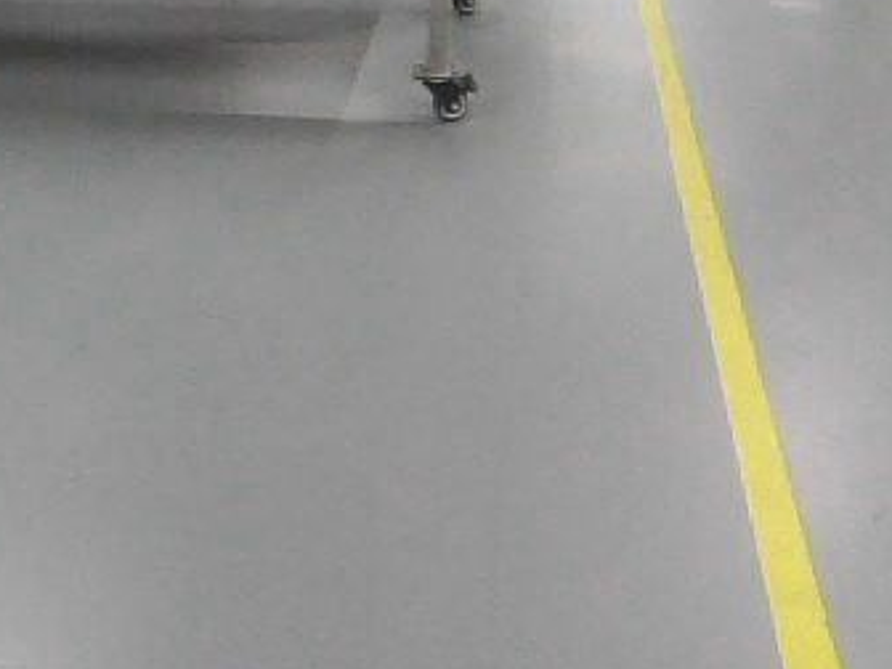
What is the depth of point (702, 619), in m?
1.342
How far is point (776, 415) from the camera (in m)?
1.679
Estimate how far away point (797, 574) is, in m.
1.406
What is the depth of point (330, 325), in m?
1.933
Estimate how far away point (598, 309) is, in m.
1.882
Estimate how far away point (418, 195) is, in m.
2.312
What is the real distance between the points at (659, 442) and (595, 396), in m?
0.120
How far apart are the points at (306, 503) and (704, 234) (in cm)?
94.4
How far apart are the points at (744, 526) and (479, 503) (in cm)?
29.9
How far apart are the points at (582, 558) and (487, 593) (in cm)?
12.3
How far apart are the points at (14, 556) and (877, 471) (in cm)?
100.8
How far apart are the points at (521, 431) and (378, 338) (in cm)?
29.7
